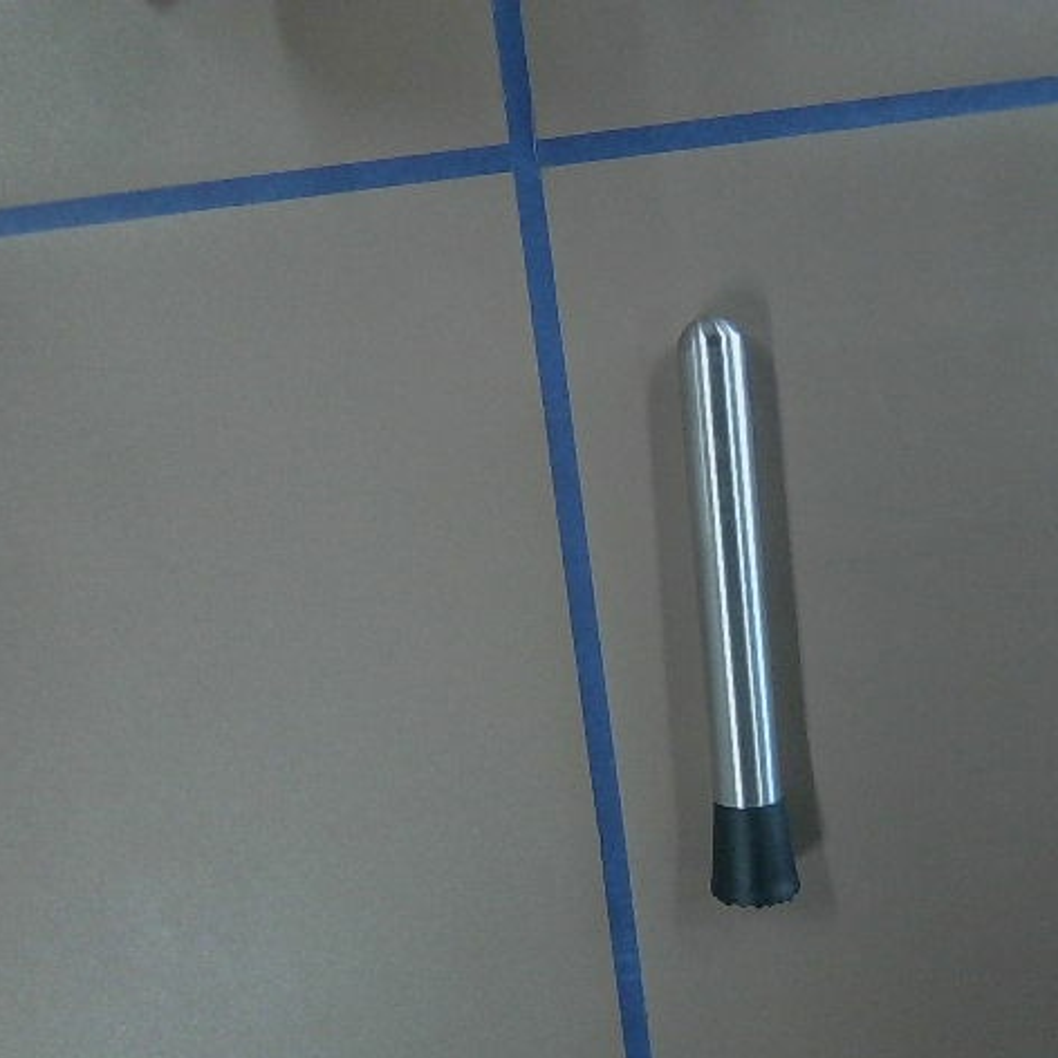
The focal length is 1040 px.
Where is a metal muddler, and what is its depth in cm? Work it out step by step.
Location: (754, 868)
Edges: (721, 318), (755, 904)
Size in pixels = sqrt((755 - 721)^2 + (904 - 318)^2) = 587 px
Actual size ≈ 20.9 cm
Depth = focal length * actual size / size in pixels = 1040 * 20.9 / 587 = 37.0 cm
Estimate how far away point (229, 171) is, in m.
0.374
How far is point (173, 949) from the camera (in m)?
0.401
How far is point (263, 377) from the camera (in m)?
0.381
